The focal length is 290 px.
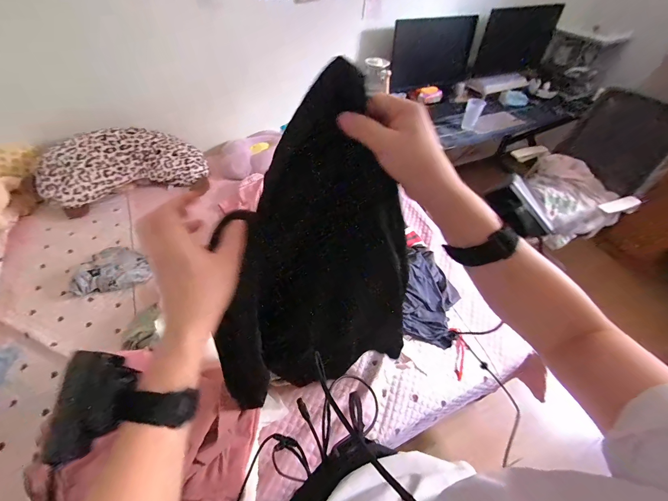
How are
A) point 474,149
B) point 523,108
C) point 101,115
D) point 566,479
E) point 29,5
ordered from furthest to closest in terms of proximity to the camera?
1. point 523,108
2. point 474,149
3. point 101,115
4. point 29,5
5. point 566,479

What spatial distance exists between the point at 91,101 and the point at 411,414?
5.961 feet

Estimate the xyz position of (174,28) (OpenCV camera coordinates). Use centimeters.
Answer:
(-70.0, -97.2, 129.3)

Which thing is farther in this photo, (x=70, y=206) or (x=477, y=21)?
(x=477, y=21)

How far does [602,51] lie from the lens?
5.000 ft

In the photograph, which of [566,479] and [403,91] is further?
[403,91]

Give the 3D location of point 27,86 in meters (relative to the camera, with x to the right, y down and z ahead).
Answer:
(-1.255, -0.670, 1.209)

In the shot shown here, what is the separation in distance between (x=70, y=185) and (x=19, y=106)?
0.407m

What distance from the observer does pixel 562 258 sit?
1.546 metres

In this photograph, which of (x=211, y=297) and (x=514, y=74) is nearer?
(x=211, y=297)

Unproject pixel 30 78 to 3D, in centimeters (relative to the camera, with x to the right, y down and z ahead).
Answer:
(-123.7, -70.0, 120.2)

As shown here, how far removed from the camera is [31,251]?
112.9cm

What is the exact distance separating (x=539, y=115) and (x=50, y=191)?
2827 mm

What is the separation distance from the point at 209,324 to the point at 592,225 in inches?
73.35

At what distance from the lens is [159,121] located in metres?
1.498

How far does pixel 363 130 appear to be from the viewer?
27.4 cm

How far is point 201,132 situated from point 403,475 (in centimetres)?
170.1

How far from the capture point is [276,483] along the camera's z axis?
679 mm

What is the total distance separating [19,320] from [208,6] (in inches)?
54.14

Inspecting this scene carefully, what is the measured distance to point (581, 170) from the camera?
1540 mm

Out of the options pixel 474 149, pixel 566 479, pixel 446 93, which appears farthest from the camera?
pixel 446 93

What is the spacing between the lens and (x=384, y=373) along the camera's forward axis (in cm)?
84.6

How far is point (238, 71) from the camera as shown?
1431mm
